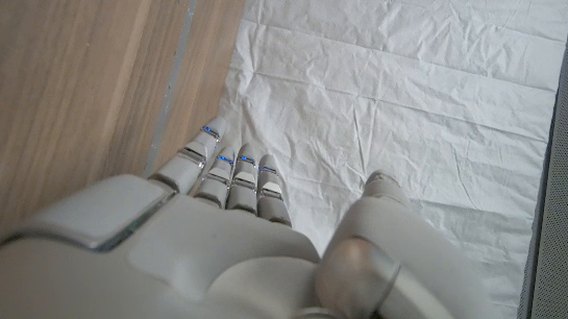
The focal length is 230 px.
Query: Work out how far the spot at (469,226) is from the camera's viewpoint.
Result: 581 mm
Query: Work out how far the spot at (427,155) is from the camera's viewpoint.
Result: 568 mm
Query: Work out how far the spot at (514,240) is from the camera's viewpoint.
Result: 597 mm
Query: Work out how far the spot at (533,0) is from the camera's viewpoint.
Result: 606 mm
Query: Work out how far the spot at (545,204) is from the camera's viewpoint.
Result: 1148 mm
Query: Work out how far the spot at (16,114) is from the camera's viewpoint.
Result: 105 mm
